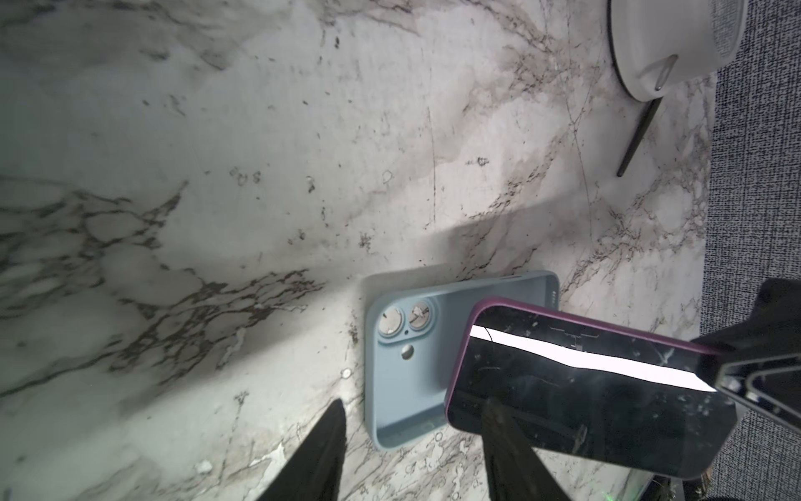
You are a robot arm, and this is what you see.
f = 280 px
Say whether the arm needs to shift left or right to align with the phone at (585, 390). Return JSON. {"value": "right"}
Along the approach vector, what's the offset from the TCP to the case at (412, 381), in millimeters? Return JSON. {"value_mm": 48}
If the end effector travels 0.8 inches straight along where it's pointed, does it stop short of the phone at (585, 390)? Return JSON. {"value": true}
